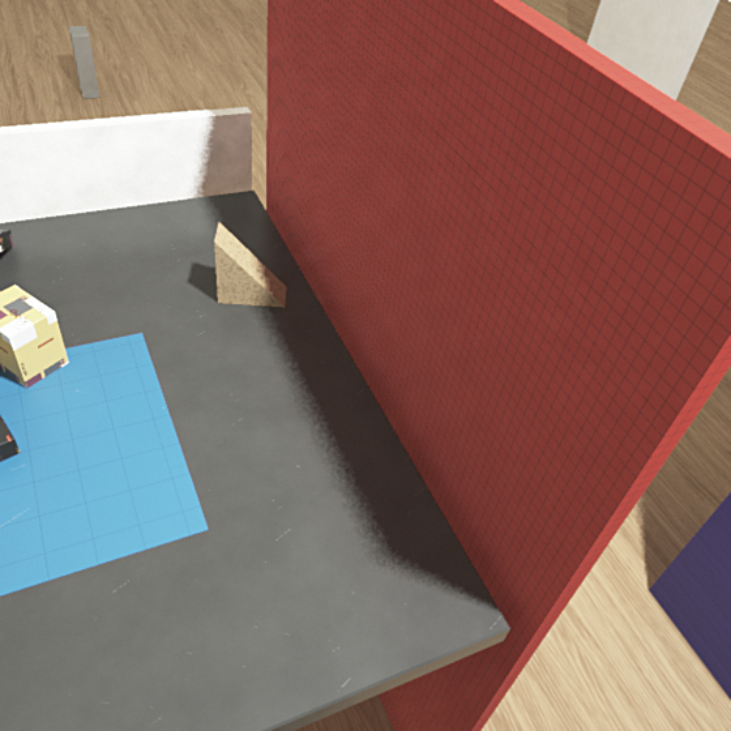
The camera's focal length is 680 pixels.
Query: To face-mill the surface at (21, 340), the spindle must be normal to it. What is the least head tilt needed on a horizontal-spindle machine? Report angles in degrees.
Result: 1
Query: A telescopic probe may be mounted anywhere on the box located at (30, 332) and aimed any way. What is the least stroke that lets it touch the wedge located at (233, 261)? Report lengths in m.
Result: 0.198
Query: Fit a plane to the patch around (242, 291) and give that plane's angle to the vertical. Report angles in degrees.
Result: 0
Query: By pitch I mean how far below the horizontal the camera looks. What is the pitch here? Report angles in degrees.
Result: 45
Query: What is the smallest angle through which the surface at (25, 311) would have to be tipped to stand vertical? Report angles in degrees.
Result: 90
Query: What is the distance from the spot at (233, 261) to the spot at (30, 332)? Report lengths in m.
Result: 0.245
